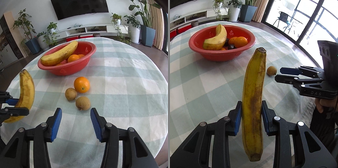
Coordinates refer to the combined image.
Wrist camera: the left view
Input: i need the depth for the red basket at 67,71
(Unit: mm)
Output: 205 mm
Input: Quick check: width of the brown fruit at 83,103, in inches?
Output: 1.1 in
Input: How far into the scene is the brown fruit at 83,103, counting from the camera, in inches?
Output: 5.6 in
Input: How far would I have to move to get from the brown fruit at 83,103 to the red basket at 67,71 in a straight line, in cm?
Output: 10.3 cm
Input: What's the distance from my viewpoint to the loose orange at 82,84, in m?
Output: 0.165 m
